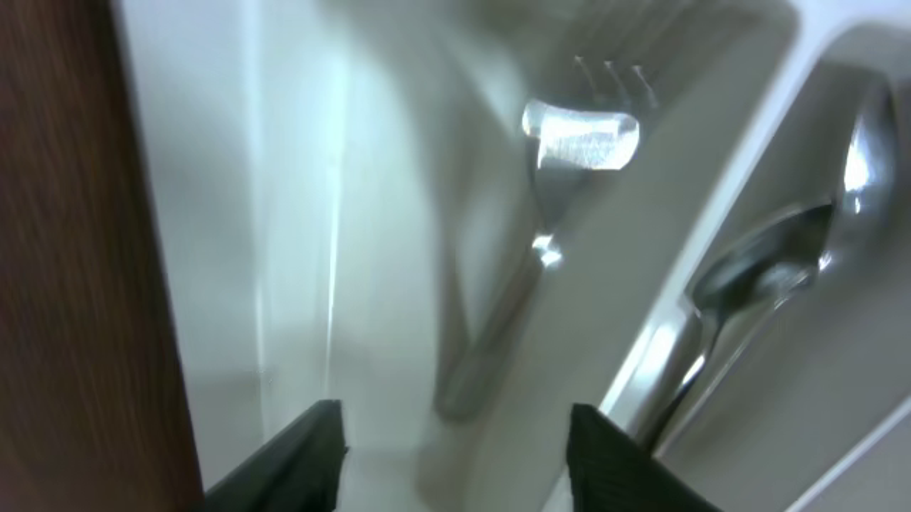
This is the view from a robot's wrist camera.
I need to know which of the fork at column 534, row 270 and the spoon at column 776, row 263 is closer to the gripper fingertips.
The fork.
